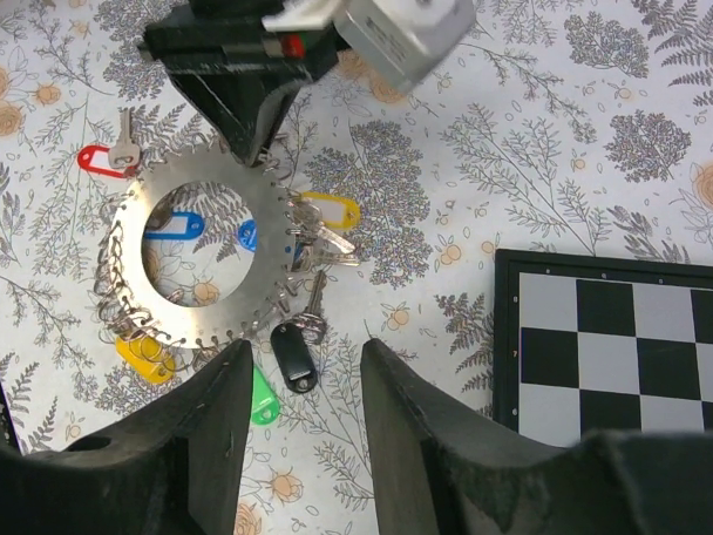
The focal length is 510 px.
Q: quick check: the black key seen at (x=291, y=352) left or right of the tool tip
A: left
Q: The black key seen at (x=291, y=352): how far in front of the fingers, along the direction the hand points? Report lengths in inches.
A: 4.0 inches
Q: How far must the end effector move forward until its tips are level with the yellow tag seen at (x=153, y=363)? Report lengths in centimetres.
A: 10.0 centimetres
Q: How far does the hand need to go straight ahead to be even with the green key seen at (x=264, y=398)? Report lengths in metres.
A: 0.077 metres
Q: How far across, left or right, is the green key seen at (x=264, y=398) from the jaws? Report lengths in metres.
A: 0.028 metres to the left
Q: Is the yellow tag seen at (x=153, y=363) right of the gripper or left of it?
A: left
